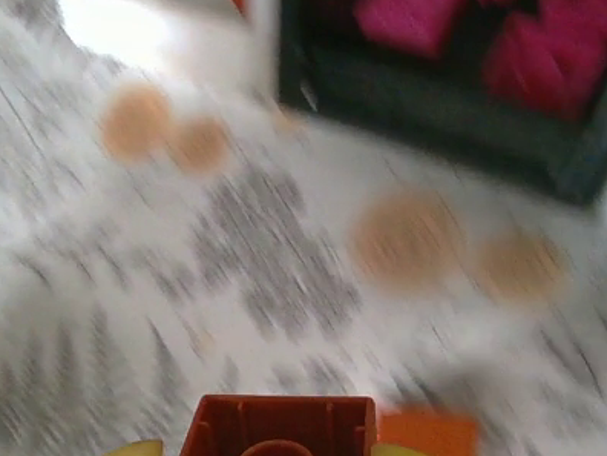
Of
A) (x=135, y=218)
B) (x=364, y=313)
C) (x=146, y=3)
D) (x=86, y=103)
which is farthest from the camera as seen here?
(x=86, y=103)

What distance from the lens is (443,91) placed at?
198 mm

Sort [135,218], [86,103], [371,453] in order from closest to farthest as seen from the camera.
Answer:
[371,453]
[135,218]
[86,103]

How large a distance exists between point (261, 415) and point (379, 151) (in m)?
0.161

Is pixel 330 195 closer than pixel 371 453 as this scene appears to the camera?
No

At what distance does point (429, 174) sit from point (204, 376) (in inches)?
4.82

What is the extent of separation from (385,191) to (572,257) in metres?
0.072

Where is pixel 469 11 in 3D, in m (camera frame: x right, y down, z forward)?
(0.065, -0.084, 0.242)

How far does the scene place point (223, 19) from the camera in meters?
0.291

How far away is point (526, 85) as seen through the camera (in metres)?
0.213

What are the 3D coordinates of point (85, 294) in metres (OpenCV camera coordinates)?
(-0.103, 0.031, 0.274)

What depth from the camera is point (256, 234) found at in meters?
0.256

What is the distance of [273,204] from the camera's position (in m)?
0.257

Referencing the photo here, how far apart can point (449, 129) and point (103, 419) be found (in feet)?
0.609

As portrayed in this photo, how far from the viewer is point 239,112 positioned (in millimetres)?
275

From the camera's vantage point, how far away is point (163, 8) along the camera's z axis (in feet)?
0.819

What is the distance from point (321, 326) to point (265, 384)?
3.2 centimetres

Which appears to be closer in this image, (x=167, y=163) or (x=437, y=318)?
(x=437, y=318)

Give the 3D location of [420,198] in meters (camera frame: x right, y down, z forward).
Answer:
(0.045, -0.011, 0.238)

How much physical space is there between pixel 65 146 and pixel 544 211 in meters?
0.229

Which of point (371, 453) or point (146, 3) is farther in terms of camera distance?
point (146, 3)

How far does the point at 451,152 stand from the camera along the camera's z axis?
0.676 feet

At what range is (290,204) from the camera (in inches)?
10.02
